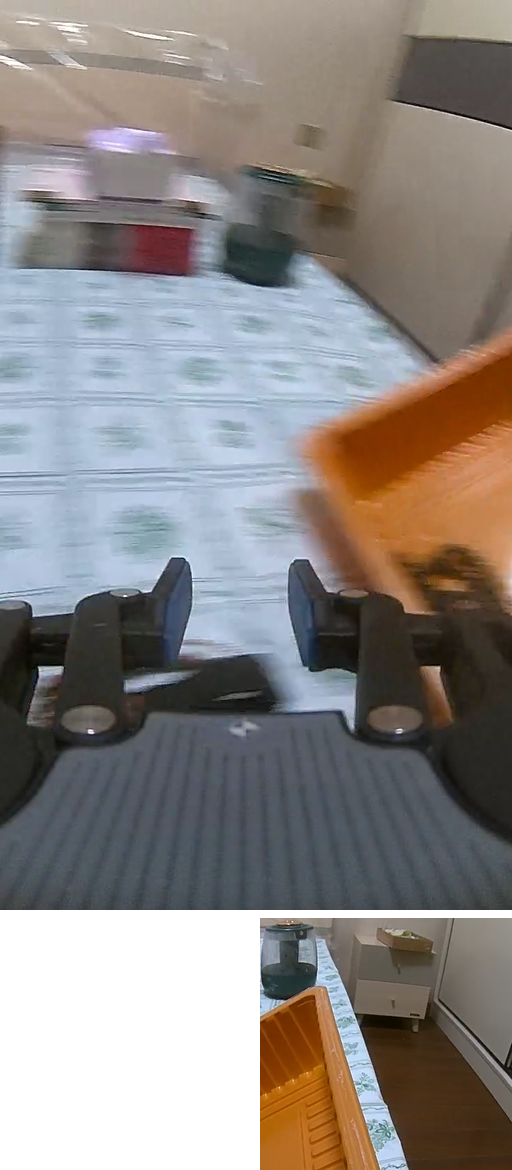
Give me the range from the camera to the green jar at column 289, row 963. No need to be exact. about 673 millimetres
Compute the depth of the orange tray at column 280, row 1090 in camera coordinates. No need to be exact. about 305 millimetres
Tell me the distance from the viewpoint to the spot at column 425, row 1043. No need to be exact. about 1827 millimetres
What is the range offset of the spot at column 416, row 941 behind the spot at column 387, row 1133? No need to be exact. about 1287 millimetres
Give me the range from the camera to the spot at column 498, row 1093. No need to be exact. about 1397 millimetres
